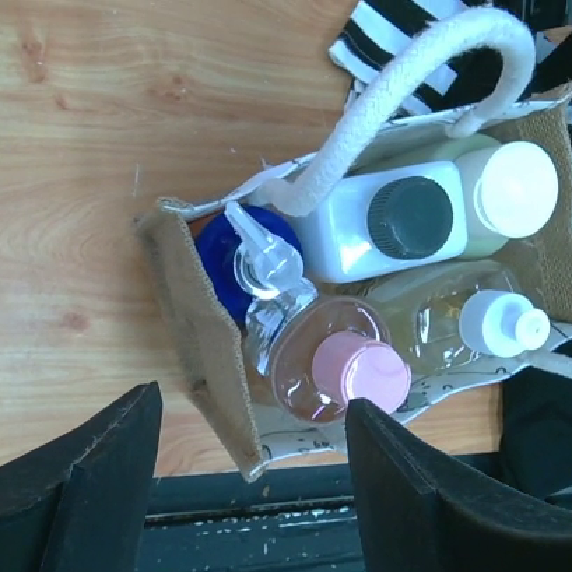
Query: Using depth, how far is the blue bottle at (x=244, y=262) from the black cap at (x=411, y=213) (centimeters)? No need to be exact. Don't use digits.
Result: seven centimetres
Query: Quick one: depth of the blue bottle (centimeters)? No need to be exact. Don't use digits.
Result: twenty-three centimetres
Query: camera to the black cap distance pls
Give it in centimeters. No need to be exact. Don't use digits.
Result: twenty-three centimetres
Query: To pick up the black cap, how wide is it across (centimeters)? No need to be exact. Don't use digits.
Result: four centimetres
